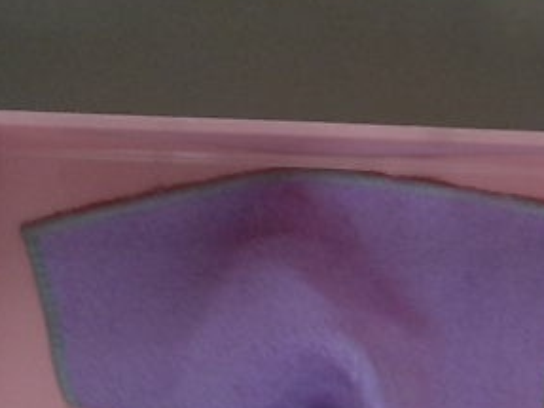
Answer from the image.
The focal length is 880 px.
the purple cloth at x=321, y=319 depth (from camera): 33.5 centimeters.
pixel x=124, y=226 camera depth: 36.9 centimeters.
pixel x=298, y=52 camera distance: 38.0 centimeters.
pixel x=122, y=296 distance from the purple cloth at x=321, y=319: 8.7 centimeters.
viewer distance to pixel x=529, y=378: 38.1 centimeters.
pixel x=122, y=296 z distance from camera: 36.6 centimeters.
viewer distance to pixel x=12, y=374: 36.9 centimeters.
